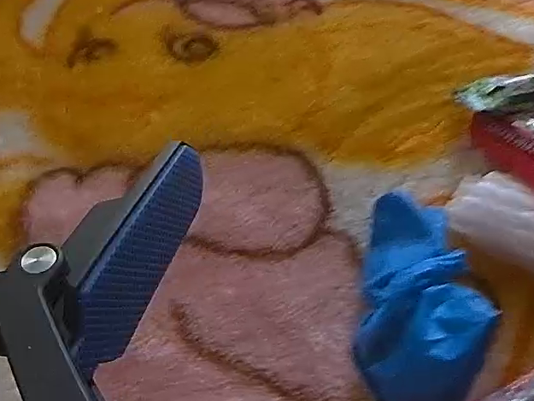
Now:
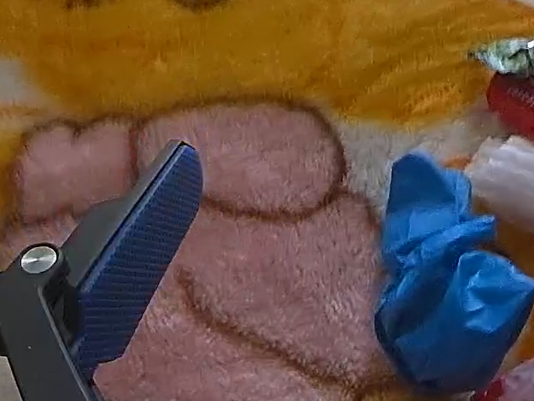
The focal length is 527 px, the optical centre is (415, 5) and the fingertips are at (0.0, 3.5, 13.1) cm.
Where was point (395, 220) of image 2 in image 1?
[375, 255]
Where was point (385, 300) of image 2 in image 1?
[361, 331]
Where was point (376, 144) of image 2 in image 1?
[360, 184]
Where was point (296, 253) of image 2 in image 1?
[282, 288]
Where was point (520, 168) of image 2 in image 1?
[499, 203]
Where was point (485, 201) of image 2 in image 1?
[465, 236]
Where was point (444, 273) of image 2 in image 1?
[411, 305]
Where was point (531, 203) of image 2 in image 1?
[509, 237]
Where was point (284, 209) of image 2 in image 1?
[271, 248]
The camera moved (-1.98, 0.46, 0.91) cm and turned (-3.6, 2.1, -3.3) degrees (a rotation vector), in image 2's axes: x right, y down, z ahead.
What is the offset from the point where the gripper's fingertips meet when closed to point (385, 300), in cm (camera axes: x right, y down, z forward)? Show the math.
In image 1: (361, 331)
Lens distortion: too large to triangulate
Depth by eye ~ 14.3 cm
Right of the camera ~ -0.9 cm
Down from the camera ~ 9.0 cm
Offset = (right, down, depth) - fingertips = (-0.9, 9.0, 14.3) - (0.0, 3.5, 13.1) = (-0.9, 5.5, 1.2) cm
Would the fingertips close on that exact spot? no
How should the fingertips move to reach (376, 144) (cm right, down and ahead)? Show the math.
In image 1: (360, 184)
Lens distortion: small
Corrected for the turn = (360, 184) rotated by (3.6, -2.1, 3.3) degrees = (332, 145)
Disparity in x = 332 - 376 = -44 px
Pixels from centre = 332 - 415 = -83 px
Depth = (focal length * move right - pixels from centre * move ahead) / disparity = (527 * (-1.98) - (-83) * 0.91) / (-44) = (-1043.46 - (-75.53)) / (-44) = -967.93 / (-44) = 22.0 cm
Right of the camera = (x - centre x) * depth / focal length = (376 - 415) * 22.0 / 527 = -1.6 cm
Down from the camera = (y - centre y) * depth / focal length = (144 - 5) * 22.0 / 527 = 5.8 cm
Offset = (right, down, depth) - fingertips = (-1.6, 5.8, 22.0) - (0.0, 3.5, 13.1) = (-1.6, 2.3, 8.9) cm
Would the fingertips close on that exact spot? no
